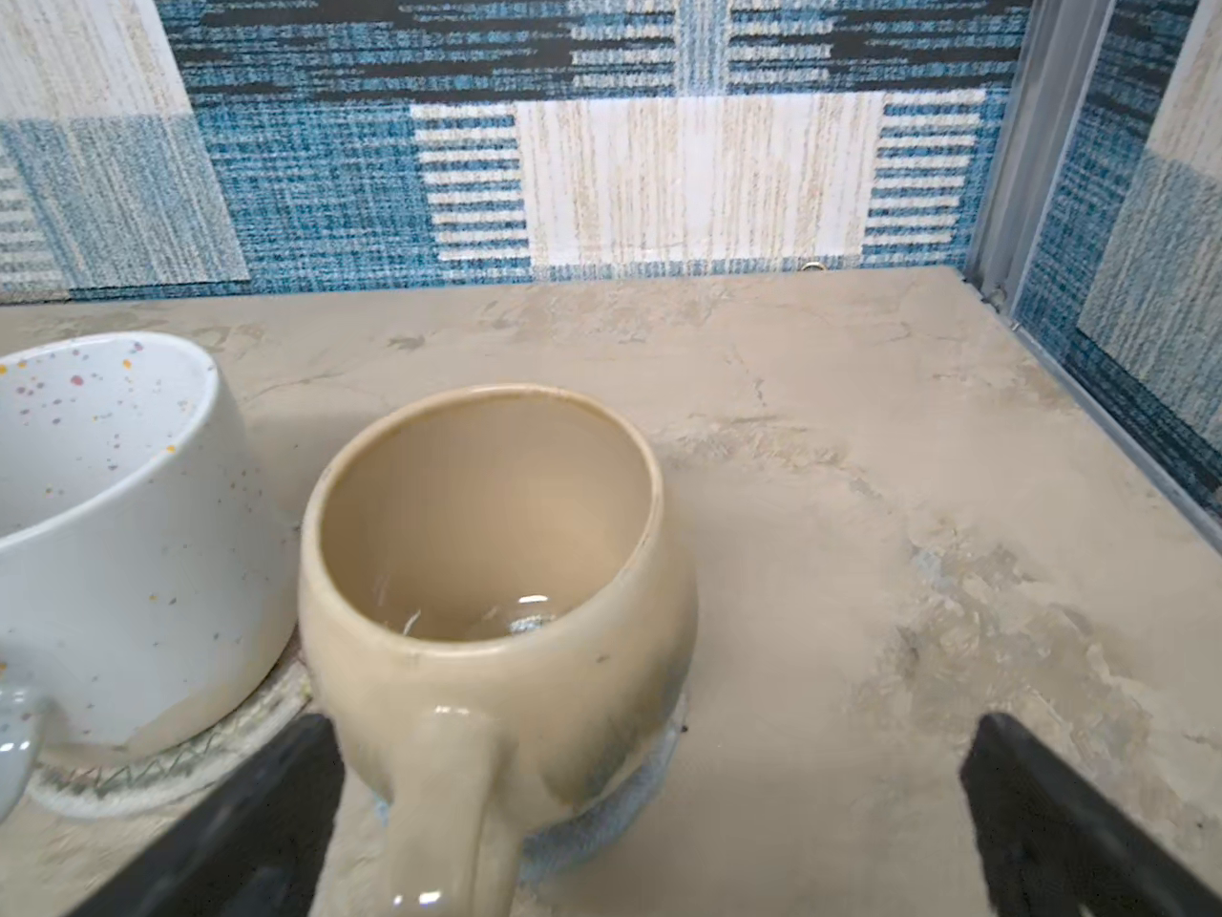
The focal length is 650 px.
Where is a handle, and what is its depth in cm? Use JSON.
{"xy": [451, 839], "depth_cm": 11.2}
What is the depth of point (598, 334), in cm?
40.0
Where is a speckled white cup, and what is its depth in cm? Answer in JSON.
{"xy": [44, 532], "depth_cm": 14.2}
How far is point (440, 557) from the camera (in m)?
0.201
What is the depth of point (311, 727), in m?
0.089
